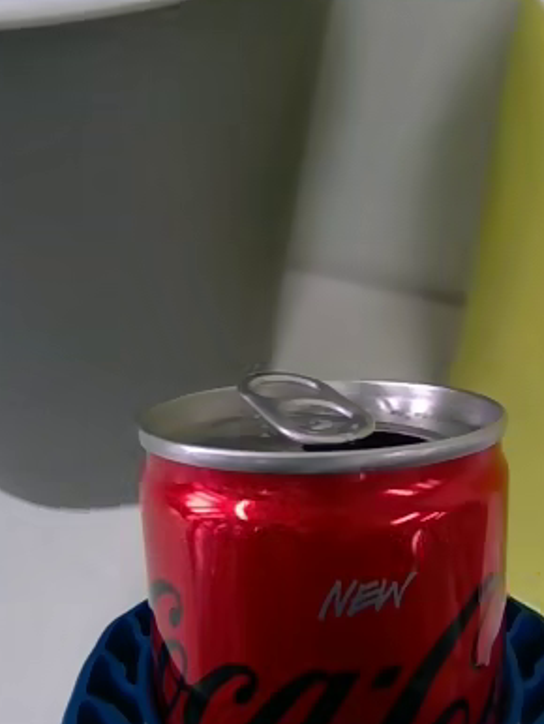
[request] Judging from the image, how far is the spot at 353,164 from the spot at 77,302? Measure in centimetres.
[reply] Around 19.1 centimetres.
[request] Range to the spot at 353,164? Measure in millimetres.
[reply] Around 355 millimetres.
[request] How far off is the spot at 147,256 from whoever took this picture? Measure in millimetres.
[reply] Around 201 millimetres.
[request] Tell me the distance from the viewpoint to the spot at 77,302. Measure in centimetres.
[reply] Around 20.8 centimetres.
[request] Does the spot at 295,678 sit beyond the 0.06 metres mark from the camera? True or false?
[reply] True.
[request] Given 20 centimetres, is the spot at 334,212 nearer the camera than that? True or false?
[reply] False.
